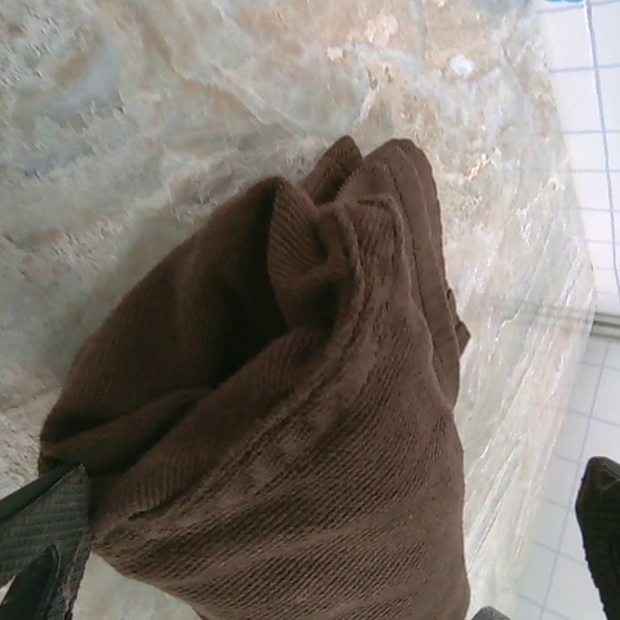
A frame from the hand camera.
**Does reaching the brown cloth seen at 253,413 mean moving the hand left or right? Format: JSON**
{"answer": "left"}

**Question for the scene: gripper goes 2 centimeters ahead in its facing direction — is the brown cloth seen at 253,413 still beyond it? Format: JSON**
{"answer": false}

